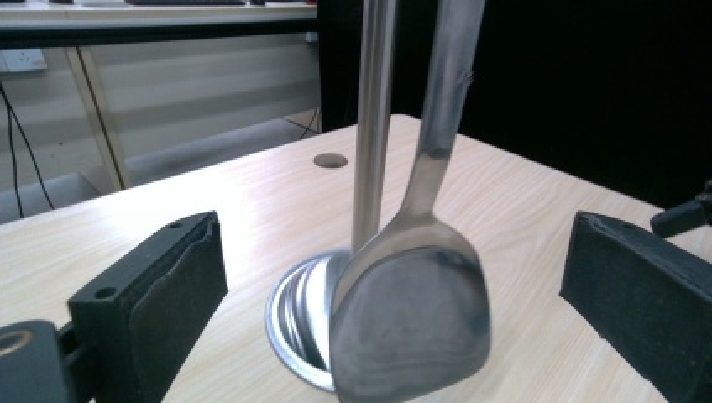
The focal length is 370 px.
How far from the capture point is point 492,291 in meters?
0.322

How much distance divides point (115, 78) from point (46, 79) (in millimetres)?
175

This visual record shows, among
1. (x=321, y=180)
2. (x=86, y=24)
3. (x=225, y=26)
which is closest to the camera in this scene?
(x=321, y=180)

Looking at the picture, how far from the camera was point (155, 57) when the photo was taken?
4.018 ft

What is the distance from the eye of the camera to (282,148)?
21.19 inches

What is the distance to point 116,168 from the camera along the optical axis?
125.3 cm

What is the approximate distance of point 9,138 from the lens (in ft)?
3.314

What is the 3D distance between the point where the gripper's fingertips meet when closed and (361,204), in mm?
121

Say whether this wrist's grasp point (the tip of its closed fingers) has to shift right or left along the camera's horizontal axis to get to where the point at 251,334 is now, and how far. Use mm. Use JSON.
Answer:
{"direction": "left", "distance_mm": 88}

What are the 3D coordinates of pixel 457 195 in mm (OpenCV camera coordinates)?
(126, -8, 455)

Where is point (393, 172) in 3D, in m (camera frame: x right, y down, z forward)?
(0.051, -0.041, 0.502)

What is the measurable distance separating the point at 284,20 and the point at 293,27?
0.132 ft

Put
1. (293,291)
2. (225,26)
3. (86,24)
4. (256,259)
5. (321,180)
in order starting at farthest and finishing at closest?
(225,26) > (86,24) > (321,180) > (256,259) > (293,291)

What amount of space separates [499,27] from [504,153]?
0.704 meters

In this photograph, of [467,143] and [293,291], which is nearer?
[293,291]

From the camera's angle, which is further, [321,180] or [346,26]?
[346,26]

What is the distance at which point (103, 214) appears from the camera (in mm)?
379

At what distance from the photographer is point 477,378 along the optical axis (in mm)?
250

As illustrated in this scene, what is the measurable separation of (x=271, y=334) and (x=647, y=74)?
3.495 ft

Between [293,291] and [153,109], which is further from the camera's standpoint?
[153,109]

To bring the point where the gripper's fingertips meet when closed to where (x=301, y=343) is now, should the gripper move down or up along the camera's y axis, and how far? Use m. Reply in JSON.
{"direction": "down", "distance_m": 0.093}

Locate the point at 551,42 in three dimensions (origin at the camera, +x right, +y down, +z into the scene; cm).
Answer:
(54.0, -44.0, 100.0)

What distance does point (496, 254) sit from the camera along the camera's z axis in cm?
36.4

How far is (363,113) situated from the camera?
20.6cm

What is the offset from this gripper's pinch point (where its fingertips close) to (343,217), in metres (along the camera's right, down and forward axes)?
(-0.024, 0.010, 0.289)

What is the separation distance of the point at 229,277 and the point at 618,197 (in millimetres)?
492

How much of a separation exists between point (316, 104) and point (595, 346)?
1.719 m
